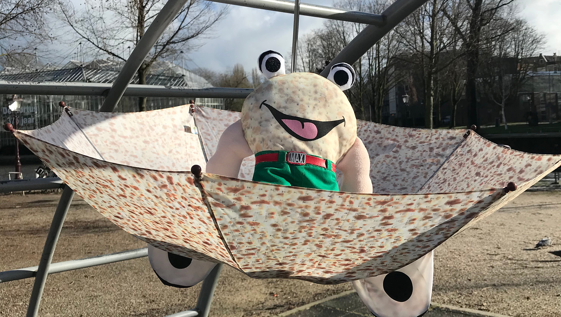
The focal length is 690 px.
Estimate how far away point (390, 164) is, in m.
1.655
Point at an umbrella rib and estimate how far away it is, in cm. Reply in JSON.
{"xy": [212, 216], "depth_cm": 124.4}
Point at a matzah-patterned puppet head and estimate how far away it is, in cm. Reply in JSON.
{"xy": [299, 111], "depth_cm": 143.8}
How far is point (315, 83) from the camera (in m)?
1.465
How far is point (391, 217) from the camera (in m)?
1.259
